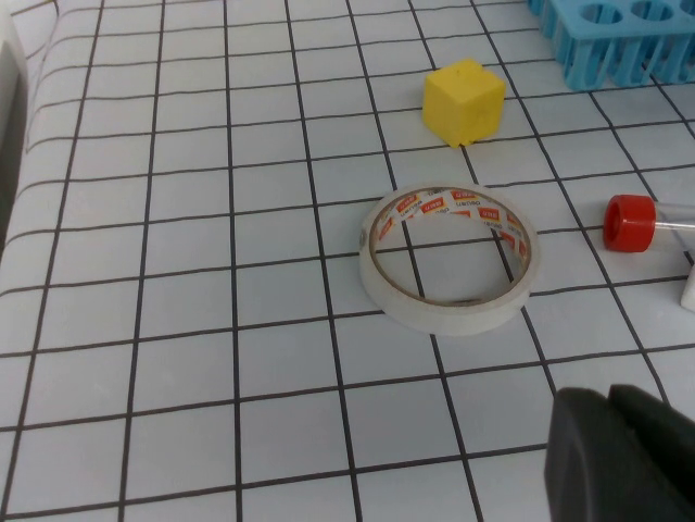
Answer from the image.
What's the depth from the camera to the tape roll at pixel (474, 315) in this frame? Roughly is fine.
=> 33 centimeters
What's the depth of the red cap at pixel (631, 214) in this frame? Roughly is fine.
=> 36 centimeters
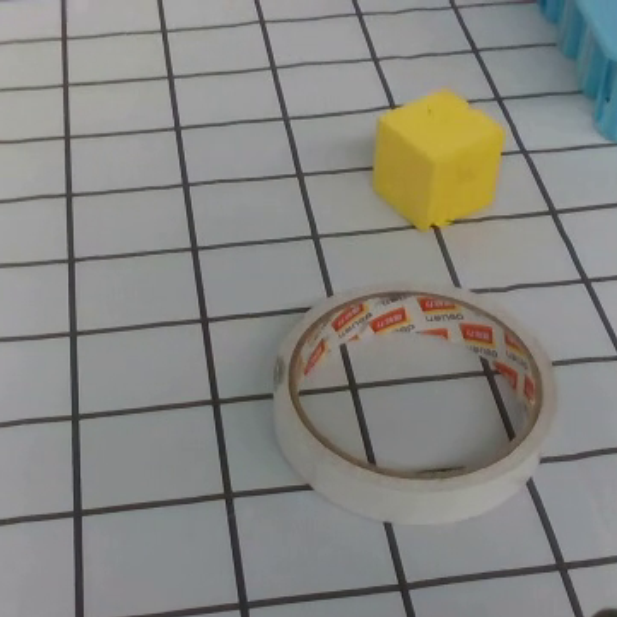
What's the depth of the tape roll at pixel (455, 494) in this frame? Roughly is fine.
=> 33 centimeters
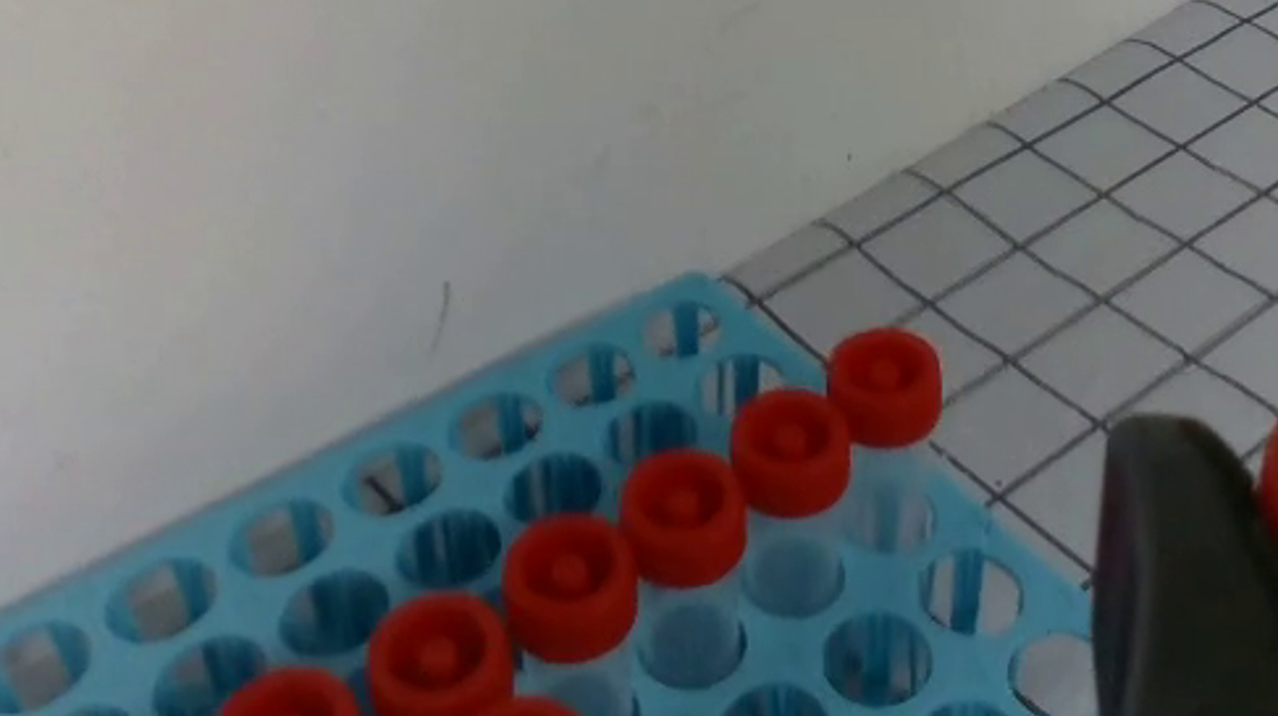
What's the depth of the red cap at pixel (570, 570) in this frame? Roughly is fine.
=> 35 centimeters
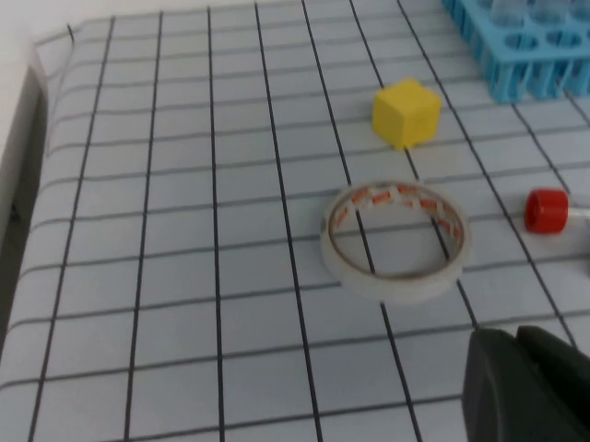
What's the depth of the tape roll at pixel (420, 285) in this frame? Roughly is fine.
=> 33 centimeters
